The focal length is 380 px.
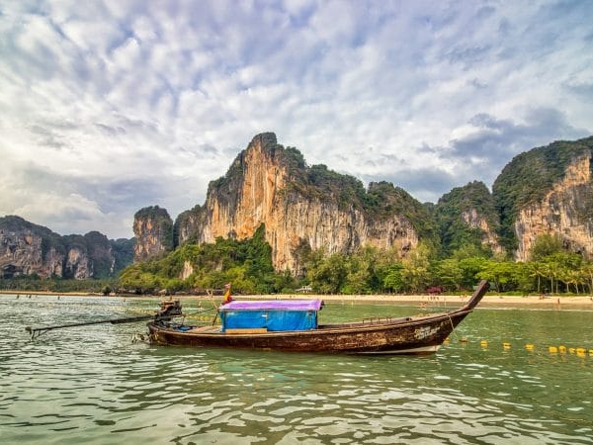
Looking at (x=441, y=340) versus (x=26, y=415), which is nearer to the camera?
(x=26, y=415)

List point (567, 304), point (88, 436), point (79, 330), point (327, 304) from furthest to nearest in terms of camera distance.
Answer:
point (327, 304) > point (567, 304) > point (79, 330) > point (88, 436)

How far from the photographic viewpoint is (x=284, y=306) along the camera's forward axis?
16456 mm

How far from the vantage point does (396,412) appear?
8.15 m

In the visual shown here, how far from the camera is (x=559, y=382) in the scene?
11.1 m

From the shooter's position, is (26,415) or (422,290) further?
(422,290)

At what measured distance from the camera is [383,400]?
913 cm

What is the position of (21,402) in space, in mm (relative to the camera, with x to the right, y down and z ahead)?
(-6393, 4203, 8947)

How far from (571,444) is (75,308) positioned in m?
61.1

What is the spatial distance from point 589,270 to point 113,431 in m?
75.3

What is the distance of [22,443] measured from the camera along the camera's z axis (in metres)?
6.61

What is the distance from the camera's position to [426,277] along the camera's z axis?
77.8 m

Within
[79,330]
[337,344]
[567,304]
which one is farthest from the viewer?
[567,304]

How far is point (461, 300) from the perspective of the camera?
209 ft

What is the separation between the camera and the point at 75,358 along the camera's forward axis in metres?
14.7

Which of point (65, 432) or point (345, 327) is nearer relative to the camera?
point (65, 432)

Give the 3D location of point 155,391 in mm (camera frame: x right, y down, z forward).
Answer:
(-3661, 4398, 9977)

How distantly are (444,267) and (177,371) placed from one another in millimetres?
75037

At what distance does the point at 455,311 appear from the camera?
15.0 metres

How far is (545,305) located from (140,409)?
56.6 metres

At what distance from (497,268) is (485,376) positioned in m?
69.1

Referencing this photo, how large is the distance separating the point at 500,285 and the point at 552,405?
76046 millimetres

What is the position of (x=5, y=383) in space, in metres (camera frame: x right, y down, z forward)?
(-8.14, 4.51, 10.77)
